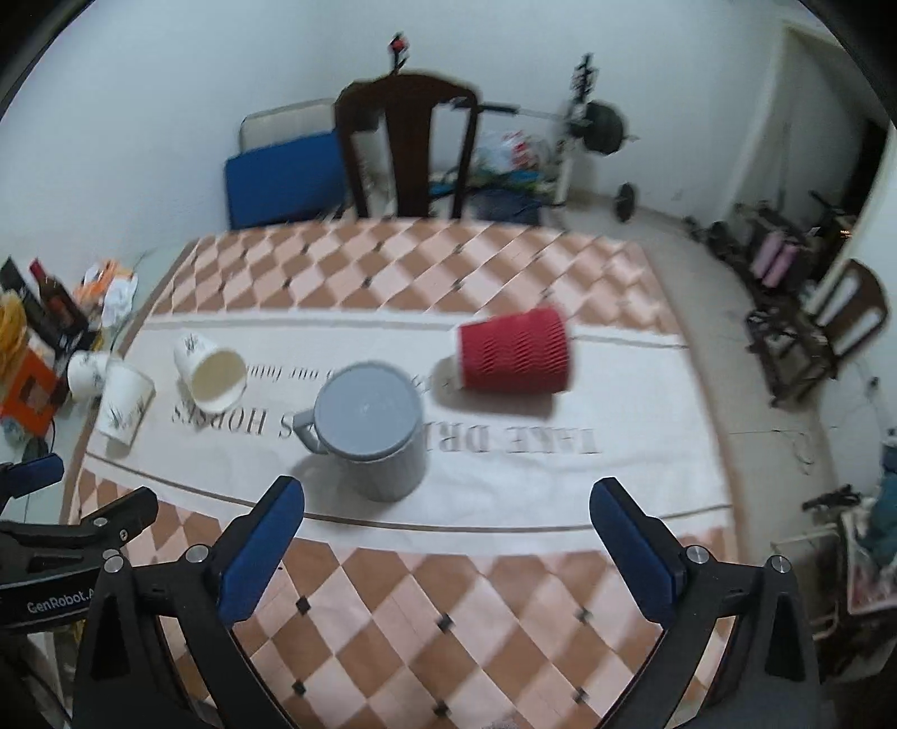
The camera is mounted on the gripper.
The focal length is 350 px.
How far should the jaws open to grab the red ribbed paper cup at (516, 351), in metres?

0.099 metres

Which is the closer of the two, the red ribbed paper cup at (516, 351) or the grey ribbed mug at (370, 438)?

The grey ribbed mug

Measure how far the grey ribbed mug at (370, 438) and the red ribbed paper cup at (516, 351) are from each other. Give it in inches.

5.9 inches

